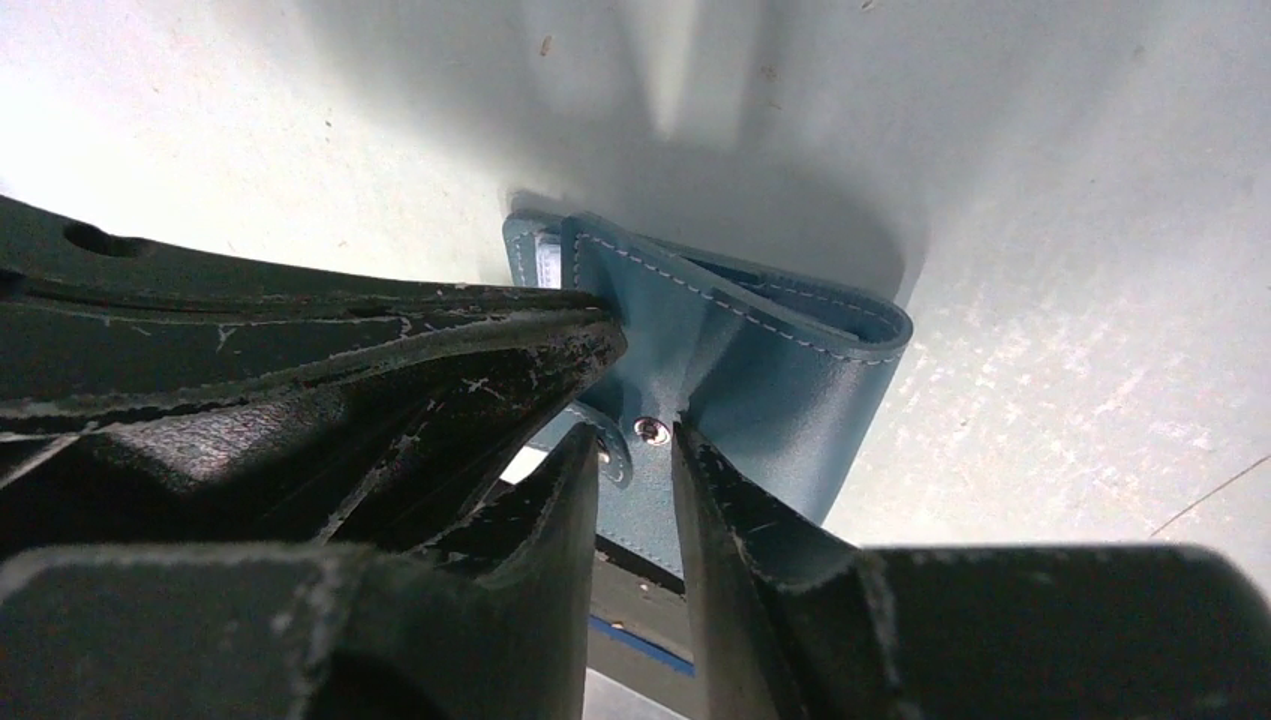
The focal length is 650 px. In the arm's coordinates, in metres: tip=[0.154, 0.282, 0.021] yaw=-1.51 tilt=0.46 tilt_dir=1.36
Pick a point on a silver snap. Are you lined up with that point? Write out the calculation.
Silver snap: at (651, 431)
Where the gripper would land: (642, 430)
Error right in the image ≈ 0.002 m
Error up in the image ≈ 0.001 m
Image right, in the arm's axes = (cos(yaw), sin(yaw)) = (cos(-1.51), sin(-1.51)) = (0.061, -0.998)
Image up, in the arm's axes = (-sin(yaw), cos(yaw)) = (0.998, 0.061)
Move = error right · image right + error up · image up = 0.002 · (0.061, -0.998) + 0.001 · (0.998, 0.061) = (0.001, -0.002) m
New position = tip + move = (0.154, 0.282) + (0.001, -0.002) = (0.155, 0.280) m
Distance to move = √(0.001² + (-0.002)²) = 0.002 m
Lined up (within 0.02 m)? 0.002 < 0.02, so yes
